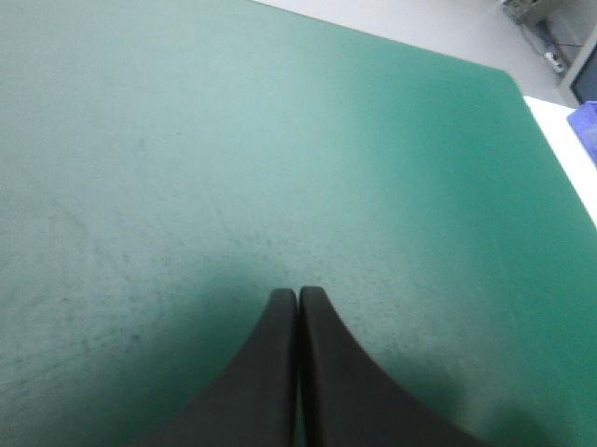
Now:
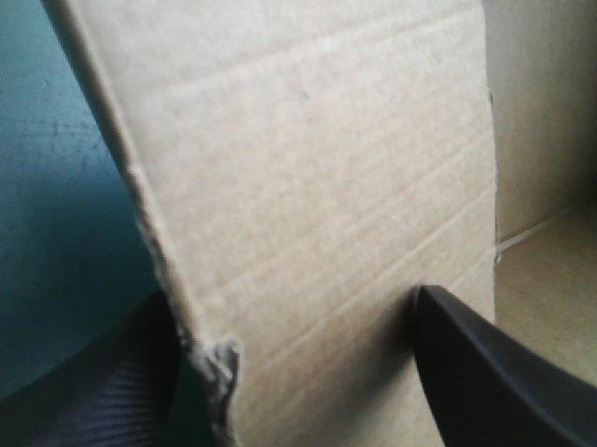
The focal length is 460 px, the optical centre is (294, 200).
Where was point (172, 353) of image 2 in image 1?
on the gripper
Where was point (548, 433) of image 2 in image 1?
on the gripper
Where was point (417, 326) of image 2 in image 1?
on the gripper
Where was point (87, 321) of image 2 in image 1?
out of view
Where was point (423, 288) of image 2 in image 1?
on the gripper
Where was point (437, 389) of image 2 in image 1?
on the gripper
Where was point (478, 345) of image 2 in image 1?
on the gripper
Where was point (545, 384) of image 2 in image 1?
on the gripper
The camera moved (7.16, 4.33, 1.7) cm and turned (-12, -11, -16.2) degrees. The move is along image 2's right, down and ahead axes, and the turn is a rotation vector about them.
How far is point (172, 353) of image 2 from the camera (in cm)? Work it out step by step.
Match in image 1: it moves with the camera, so can't triangulate
Depth ≈ 11.0 cm
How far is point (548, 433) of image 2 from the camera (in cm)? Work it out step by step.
Match in image 1: it moves with the camera, so can't triangulate
Depth ≈ 6.1 cm
